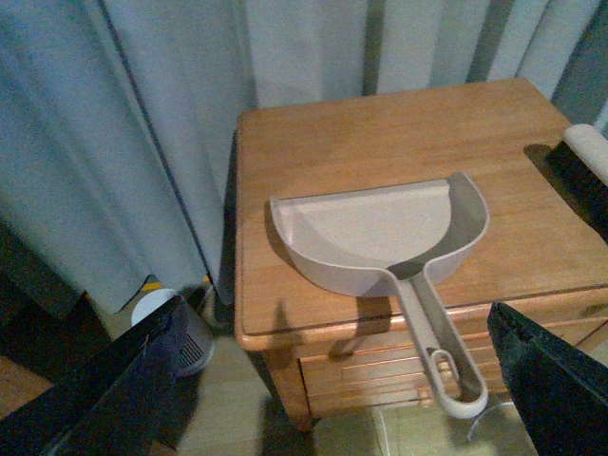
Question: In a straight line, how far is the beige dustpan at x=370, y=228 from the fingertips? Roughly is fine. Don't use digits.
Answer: thirty-four centimetres

